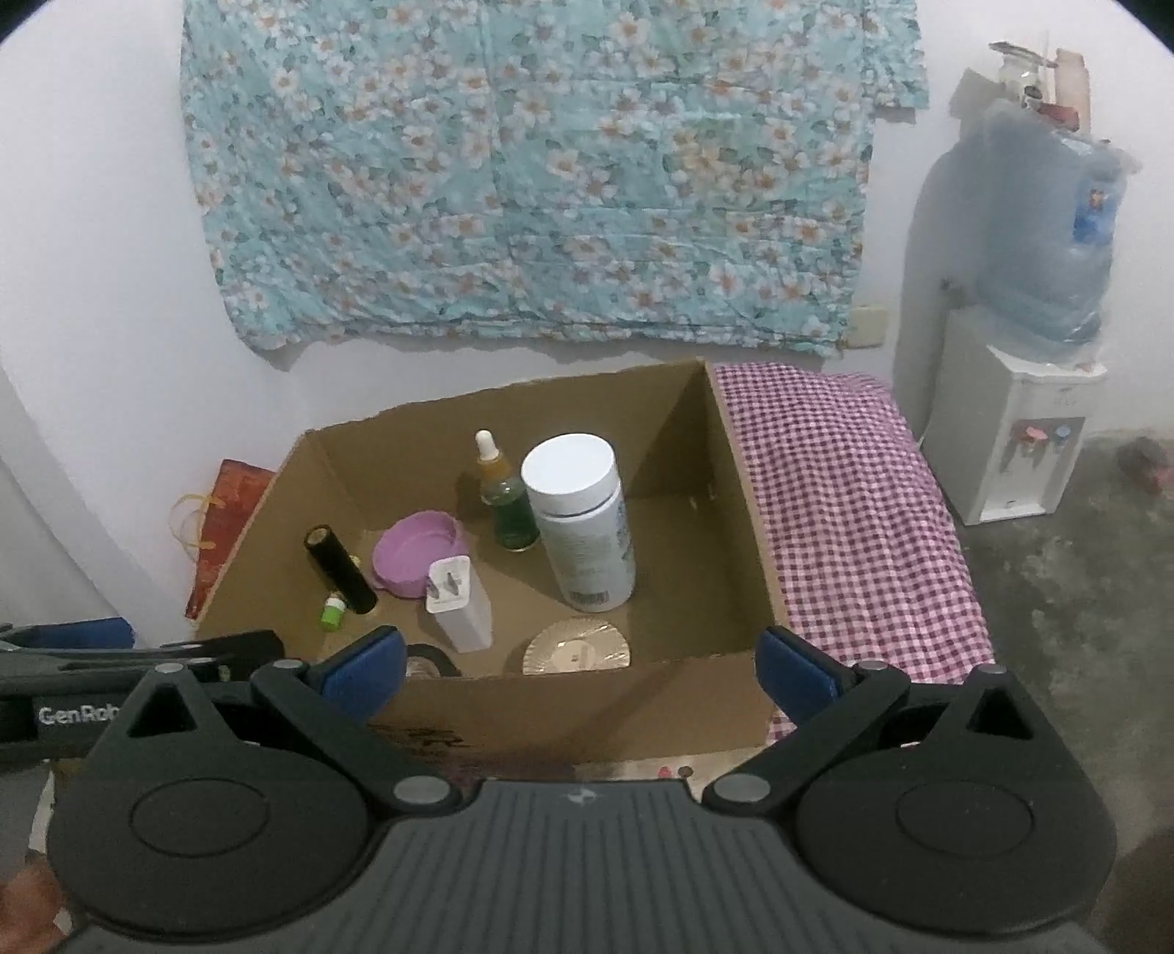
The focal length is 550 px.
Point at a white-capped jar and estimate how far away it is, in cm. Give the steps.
Pixel: (569, 475)
Edges: (541, 536), (624, 509)
Apparent span = √((624 - 541)² + (536 - 509)²) = 87 px
Actual span ≈ 4.9 cm
Depth = focal length × actual span / apparent span = 550 × 4.9 / 87 = 31.0 cm
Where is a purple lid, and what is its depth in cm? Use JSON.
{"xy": [425, 538], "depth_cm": 40.8}
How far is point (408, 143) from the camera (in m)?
0.742
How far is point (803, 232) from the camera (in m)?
0.793
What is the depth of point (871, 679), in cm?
8.0
